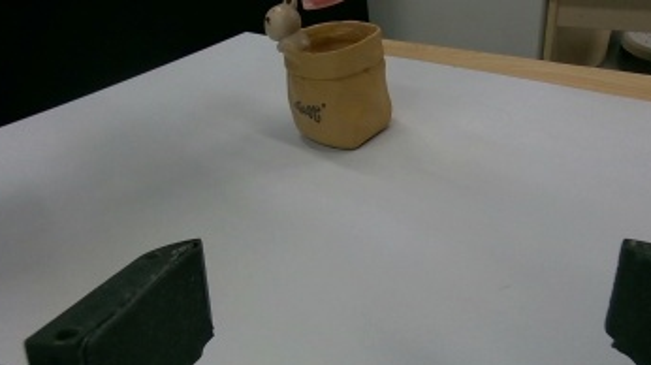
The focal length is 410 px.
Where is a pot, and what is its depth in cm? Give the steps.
Position in the image: (339, 85)
Opposite edges: (286, 85), (383, 55)
Apparent span = √((383 − 286)² + (85 − 55)²) = 102 px
True span ≈ 7.6 cm
Depth = focal length × true span ÷ apparent span = 410 × 7.6 ÷ 102 = 30.5 cm
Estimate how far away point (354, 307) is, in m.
0.20
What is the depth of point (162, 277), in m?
0.07
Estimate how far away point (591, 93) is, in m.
0.34
